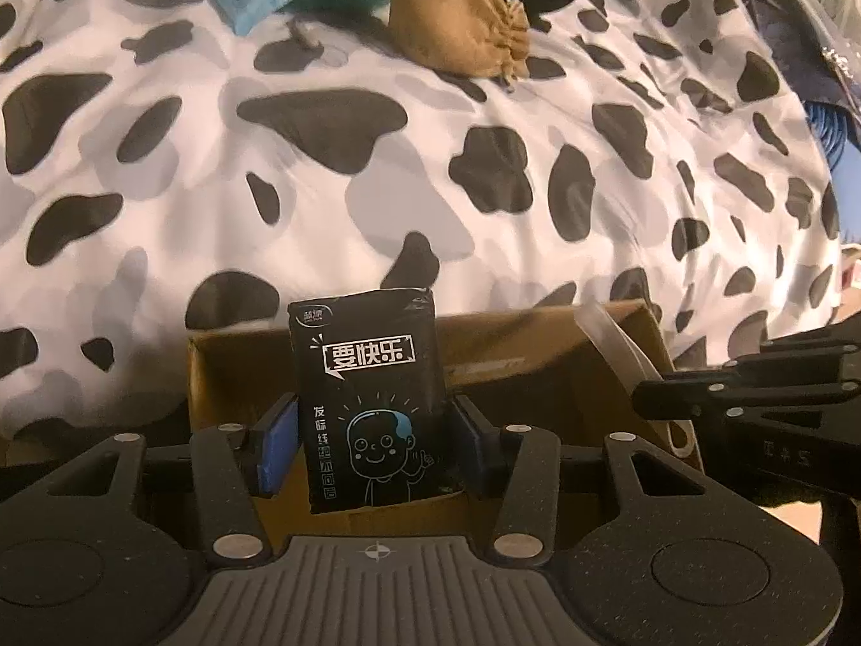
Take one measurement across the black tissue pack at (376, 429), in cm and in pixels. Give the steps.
Actual size ~ 6.6 cm
Endpoints: (358, 293), (387, 505)
Apparent size = sqrt((387 - 358)**2 + (505 - 293)**2) = 214 px
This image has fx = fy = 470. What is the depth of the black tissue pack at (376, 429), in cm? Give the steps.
Distance from the camera = focal length * actual size / apparent size = 470 * 6.6 / 214 = 14.5 cm
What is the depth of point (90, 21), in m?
0.28
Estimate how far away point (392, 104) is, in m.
0.30
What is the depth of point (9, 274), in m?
0.20
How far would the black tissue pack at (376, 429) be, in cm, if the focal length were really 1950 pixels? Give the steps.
Distance from the camera = focal length * actual size / apparent size = 1950 * 6.6 / 214 = 60.1 cm
